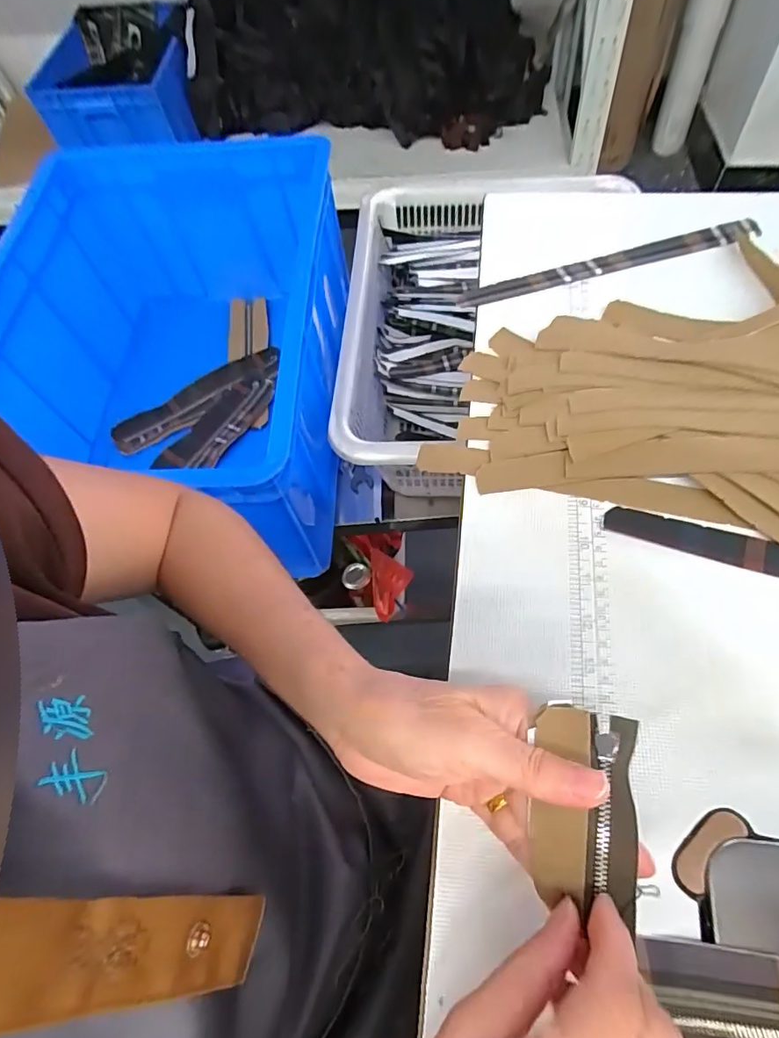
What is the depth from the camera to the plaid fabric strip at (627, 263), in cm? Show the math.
Edges: (457, 301), (758, 226)
True span across the line of sight: about 25.2 cm
Span in the image = sqrt((758 - 457)^2 + (301 - 226)^2) = 310 px
Focal length: about 500 px
Distance from the camera = focal length * true span / span in the image = 500 * 25.2 / 310 = 40.6 cm
